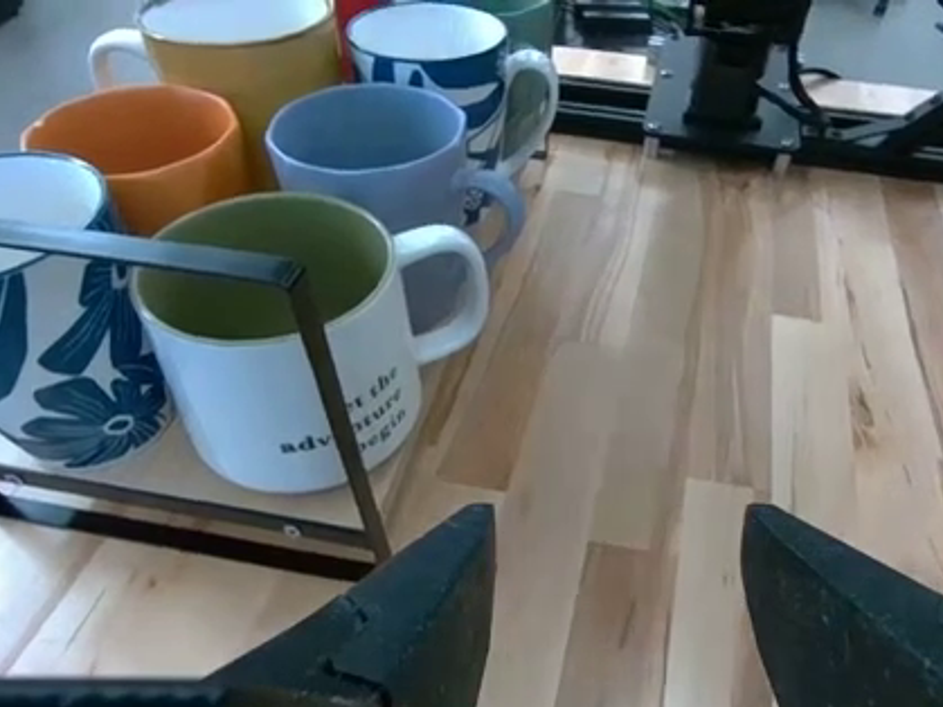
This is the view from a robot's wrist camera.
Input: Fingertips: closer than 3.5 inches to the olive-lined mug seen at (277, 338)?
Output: No.
